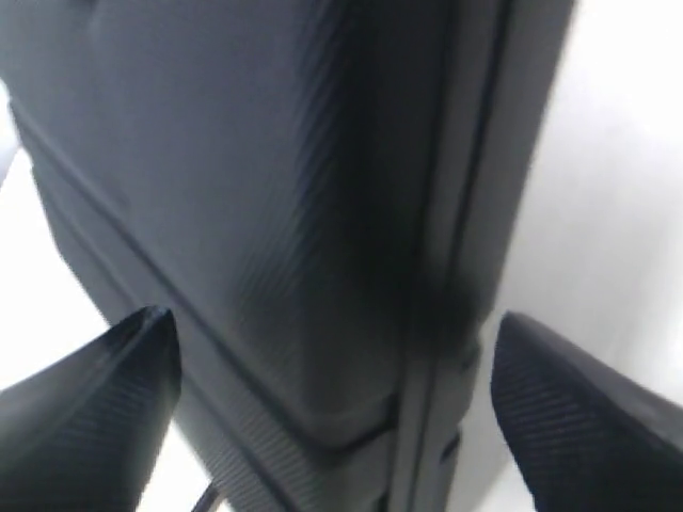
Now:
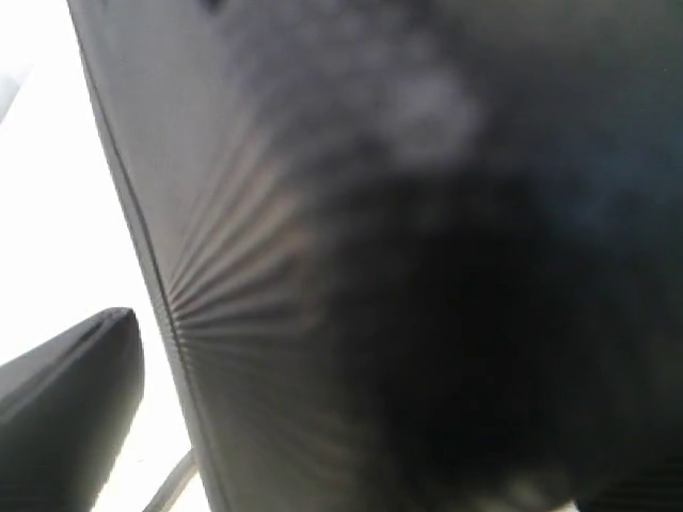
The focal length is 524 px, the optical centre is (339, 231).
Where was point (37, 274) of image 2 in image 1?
[25, 351]
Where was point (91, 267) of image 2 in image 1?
[69, 340]
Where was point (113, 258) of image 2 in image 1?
[88, 330]
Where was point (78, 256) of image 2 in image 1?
[58, 331]
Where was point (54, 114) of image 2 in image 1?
[34, 200]
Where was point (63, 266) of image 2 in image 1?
[46, 341]
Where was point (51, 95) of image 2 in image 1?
[31, 182]
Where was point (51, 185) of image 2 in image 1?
[34, 266]
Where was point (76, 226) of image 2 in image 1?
[55, 303]
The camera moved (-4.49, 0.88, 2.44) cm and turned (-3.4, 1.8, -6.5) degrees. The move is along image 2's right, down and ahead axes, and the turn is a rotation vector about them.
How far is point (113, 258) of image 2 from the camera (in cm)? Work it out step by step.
Same point in image 1: (88, 330)
Lens distortion: small
Corrected for the turn = (88, 330) rotated by (3.4, -1.8, 6.5) degrees = (62, 269)
Shift in x = 62 - 113 = -51 px
Pixels from centre = 62 - 339 = -277 px
Depth = (focal length * move right - pixels from centre * move ahead) / shift = (524 * (-4.49) - (-277) * 2.44) / (-51) = (-2352.76 - (-675.88)) / (-51) = -1676.88 / (-51) = 32.9 cm
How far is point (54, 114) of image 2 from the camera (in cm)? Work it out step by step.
Same point in image 1: (34, 200)
Lens distortion: small
Corrected for the turn = (34, 200) rotated by (3.4, -1.8, 6.5) degrees = (17, 132)
Shift in x = 17 - 54 = -37 px
Pixels from centre = 17 - 339 = -322 px
Depth = (focal length * move right - pixels from centre * move ahead) / shift = (524 * (-4.49) - (-322) * 2.44) / (-37) = (-2352.76 - (-785.68)) / (-37) = -1567.08 / (-37) = 42.4 cm
